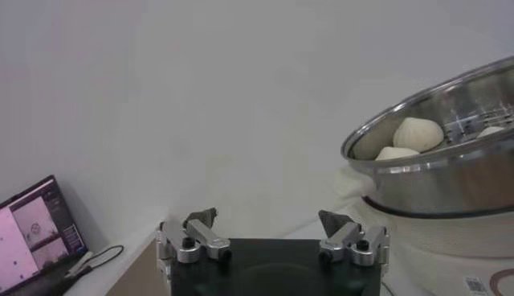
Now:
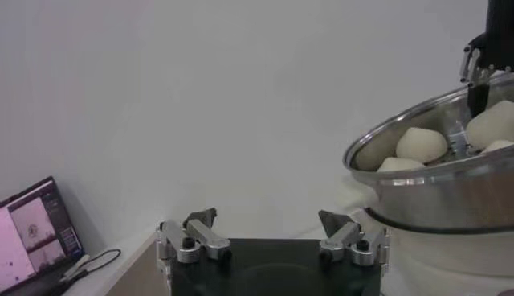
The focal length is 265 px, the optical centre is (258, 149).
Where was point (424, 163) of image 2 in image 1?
[421, 152]
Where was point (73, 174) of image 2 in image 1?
[74, 173]
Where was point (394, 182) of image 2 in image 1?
[391, 171]
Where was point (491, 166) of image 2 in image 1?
[487, 150]
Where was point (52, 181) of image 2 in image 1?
[53, 180]
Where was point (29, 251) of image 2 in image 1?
[32, 249]
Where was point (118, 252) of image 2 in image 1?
[121, 248]
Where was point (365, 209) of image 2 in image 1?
[363, 198]
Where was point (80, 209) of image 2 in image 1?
[82, 207]
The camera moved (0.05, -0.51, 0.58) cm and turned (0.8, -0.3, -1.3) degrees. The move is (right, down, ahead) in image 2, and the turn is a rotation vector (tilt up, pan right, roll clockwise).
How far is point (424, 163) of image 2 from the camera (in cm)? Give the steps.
Same point in image 1: (421, 152)
Lens distortion: small
With the camera's turn undone = (421, 152) rotated by (-0.8, 0.3, 1.3) degrees = (423, 159)
Disparity in y = 159 − 163 = -4 px, too small to triangulate
Depth by eye ≈ 41.4 cm
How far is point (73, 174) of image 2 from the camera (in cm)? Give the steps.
Same point in image 1: (74, 173)
Lens distortion: small
With the camera's turn undone = (74, 173) rotated by (-0.8, 0.3, 1.3) degrees = (75, 172)
Disparity in x = 75 − 73 = 2 px, too small to triangulate
Depth by eye ≈ 75.2 cm
